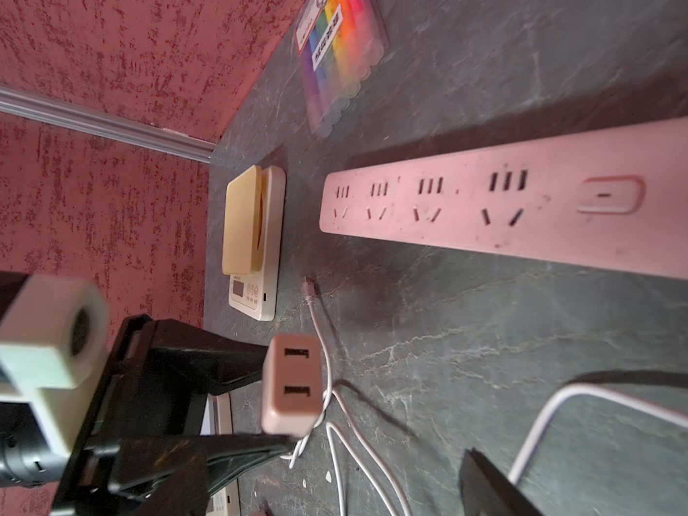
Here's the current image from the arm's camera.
Out of the pale pink charger cube seen at 291,382 and the pink power strip, the one positioned closer to the gripper's fingertips is the pale pink charger cube.
To avoid the electronic scale seen at 255,238, the gripper should sidestep right.
the electronic scale seen at 255,238 is the destination; in depth from the camera, the pale pink charger cube seen at 291,382 goes farther
Sliding the electronic scale seen at 255,238 over to the pale pink charger cube seen at 291,382 would move it in the image in this vertical direction: down.
